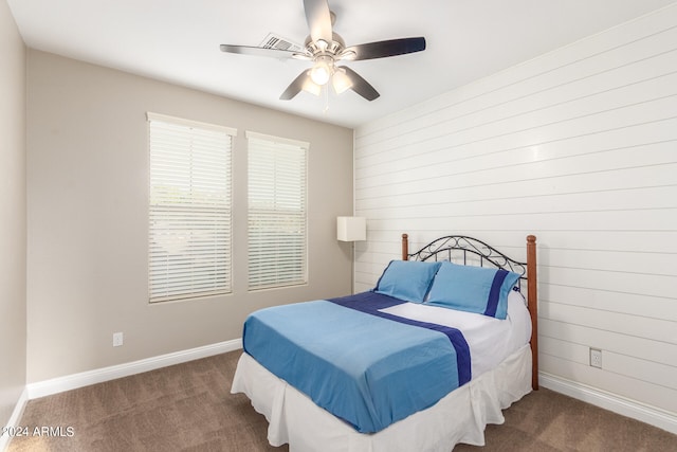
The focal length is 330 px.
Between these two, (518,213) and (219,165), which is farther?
(219,165)

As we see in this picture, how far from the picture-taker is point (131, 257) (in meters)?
3.19

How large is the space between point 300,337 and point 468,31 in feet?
8.37

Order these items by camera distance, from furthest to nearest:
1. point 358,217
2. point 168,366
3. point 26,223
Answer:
point 358,217 → point 168,366 → point 26,223

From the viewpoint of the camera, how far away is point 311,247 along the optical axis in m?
4.45

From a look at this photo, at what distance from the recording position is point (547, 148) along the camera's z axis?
2.88 metres

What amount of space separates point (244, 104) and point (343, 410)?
3443mm

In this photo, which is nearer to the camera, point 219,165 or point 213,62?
point 213,62

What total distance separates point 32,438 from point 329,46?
3282 mm

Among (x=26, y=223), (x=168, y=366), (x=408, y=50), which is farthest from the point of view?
(x=168, y=366)

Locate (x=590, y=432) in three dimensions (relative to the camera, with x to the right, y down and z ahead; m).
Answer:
(1.70, 1.39, 2.24)

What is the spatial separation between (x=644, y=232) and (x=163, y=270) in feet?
13.5

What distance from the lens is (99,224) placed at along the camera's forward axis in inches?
119

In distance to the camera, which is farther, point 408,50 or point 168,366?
point 168,366

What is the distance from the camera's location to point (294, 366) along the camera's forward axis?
2029 millimetres

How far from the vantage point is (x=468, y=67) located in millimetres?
3092

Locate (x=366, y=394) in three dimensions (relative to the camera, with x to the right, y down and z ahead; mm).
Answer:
(136, 815, 1606)

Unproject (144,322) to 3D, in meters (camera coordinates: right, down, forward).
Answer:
(-1.90, 0.94, 3.25)

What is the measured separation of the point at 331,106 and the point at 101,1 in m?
2.36

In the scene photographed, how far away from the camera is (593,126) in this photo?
2.61 metres

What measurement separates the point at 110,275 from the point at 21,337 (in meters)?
0.73

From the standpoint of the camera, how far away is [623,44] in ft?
8.07

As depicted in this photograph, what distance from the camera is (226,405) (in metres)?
2.59
